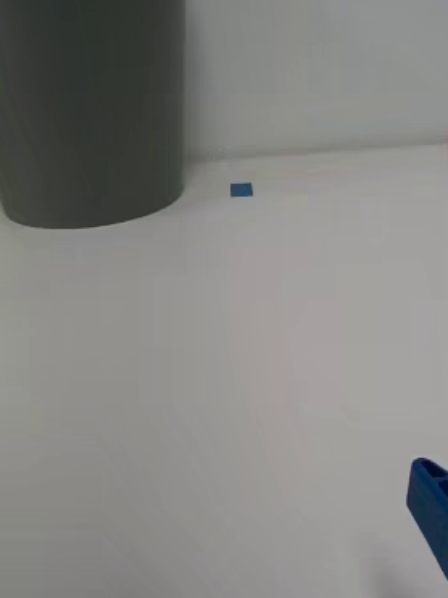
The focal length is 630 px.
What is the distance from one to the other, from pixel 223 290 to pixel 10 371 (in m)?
0.13

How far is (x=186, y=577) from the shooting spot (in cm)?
19.6

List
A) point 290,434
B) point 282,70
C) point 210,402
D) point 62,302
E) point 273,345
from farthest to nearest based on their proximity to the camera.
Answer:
point 282,70 > point 62,302 > point 273,345 > point 210,402 > point 290,434

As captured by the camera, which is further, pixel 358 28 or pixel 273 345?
pixel 358 28

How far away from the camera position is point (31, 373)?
302 millimetres

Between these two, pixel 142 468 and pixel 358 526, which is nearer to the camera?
pixel 358 526

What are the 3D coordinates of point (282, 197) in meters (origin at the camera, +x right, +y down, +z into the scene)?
(0.047, -0.083, 0.522)

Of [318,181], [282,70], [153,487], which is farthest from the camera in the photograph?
[282,70]

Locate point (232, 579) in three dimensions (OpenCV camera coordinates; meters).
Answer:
(0.003, 0.087, 0.195)

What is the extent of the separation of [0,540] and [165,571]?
0.06m

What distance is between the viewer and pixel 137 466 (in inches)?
9.50

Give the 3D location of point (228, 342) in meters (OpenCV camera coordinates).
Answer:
(0.002, 0.022, 0.320)

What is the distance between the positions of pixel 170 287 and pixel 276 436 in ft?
0.49

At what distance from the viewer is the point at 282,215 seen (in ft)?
1.59

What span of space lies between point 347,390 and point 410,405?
0.087 feet

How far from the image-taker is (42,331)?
0.34 metres

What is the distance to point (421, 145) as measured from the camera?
0.64 metres

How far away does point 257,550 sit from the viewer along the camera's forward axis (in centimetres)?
20.4

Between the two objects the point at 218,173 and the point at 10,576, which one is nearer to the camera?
the point at 10,576

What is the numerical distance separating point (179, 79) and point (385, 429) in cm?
33.9

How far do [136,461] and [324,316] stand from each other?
14.1 centimetres

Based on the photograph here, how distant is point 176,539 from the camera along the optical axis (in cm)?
21.0

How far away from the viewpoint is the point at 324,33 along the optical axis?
59.5 centimetres
